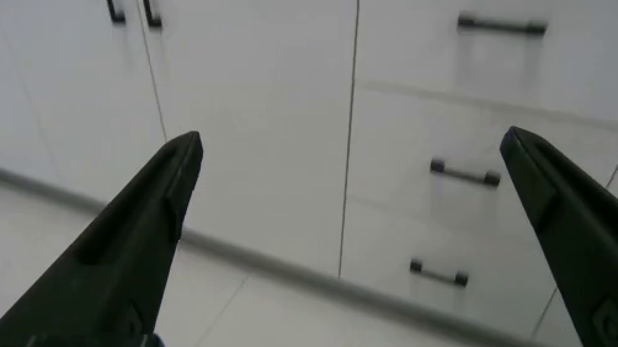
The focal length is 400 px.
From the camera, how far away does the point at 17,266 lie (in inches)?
38.26

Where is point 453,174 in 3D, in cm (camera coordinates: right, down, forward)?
(22.2, 0.1, 60.7)

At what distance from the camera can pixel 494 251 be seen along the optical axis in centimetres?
66.1

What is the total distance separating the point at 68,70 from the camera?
0.831 meters

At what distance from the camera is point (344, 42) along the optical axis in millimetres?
582

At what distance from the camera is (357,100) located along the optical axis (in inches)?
24.43

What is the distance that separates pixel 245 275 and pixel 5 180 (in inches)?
32.43

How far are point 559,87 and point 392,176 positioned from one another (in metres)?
0.271

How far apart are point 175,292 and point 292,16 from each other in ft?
2.122

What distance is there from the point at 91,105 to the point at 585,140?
892 millimetres

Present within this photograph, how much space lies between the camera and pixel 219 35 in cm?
65.5

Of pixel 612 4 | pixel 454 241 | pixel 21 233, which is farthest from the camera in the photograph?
pixel 21 233

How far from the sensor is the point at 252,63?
65.7cm

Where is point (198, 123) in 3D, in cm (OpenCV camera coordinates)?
(-20.5, -9.3, 76.3)

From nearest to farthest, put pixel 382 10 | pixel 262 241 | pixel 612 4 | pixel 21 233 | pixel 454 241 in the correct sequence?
pixel 612 4 < pixel 382 10 < pixel 454 241 < pixel 262 241 < pixel 21 233

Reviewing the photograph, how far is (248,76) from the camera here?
67.3cm

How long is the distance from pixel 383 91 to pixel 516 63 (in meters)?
0.182

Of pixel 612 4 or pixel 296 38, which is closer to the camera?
pixel 612 4

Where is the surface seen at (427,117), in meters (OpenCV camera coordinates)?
(0.177, -0.083, 0.590)

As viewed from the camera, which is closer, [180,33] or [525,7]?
[525,7]

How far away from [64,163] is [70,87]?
22.8 cm

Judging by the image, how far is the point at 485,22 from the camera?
18.93 inches
